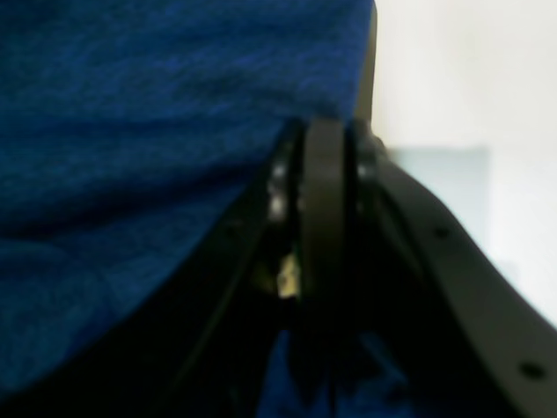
Prompt: What's the camera's distance to the t-shirt at (36, 99) (m)? Number only.
Response: 0.138

Prompt: What's the camera's distance to the spot at pixel (164, 112) (m)? Number only.
Response: 0.133

Prompt: What's the camera's distance to the spot at pixel (261, 127) (m)? Number only.
Response: 0.130

Prompt: What's the camera's distance to the spot at pixel (129, 53) (m)? Number only.
Response: 0.133

Prompt: What's the camera's distance to the spot at pixel (237, 128) (m)? Number only.
Response: 0.131

Prompt: What's the camera's distance to the spot at pixel (40, 204) (m)? Number only.
Response: 0.139

Prompt: Estimate the camera's range to the spot at pixel (286, 210). (in m) Number only.
Response: 0.095

